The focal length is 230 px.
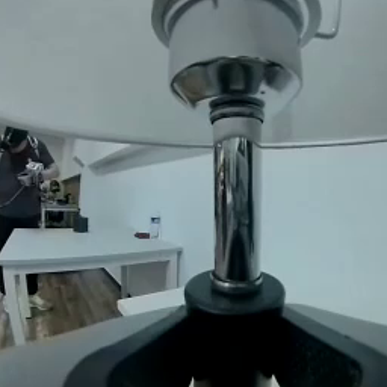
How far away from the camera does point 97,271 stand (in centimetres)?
298.3

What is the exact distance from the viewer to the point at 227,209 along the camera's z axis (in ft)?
0.300

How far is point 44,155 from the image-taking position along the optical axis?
1.911m

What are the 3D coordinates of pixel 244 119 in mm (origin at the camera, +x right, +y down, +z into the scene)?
(20, -30, 88)

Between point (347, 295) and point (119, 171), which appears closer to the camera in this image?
point (347, 295)

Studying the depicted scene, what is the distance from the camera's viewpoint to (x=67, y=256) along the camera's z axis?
1088 mm

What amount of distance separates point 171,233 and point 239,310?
150.5 cm

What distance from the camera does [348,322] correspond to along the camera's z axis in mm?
71

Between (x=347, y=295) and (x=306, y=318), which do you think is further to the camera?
(x=347, y=295)

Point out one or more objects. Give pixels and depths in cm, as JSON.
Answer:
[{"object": "chrome stem", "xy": [235, 192], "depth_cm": 9.0}]

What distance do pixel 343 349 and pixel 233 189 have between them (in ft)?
0.228

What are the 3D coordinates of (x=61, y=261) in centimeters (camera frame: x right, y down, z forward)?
(-65.5, 32.5, 104.8)

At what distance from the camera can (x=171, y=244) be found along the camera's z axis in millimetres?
1538

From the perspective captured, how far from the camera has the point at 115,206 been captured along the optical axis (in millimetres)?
2541

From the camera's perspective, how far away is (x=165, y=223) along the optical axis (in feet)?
5.341

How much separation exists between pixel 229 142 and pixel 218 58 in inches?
1.31

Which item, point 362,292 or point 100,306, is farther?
point 100,306

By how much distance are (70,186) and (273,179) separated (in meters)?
4.549
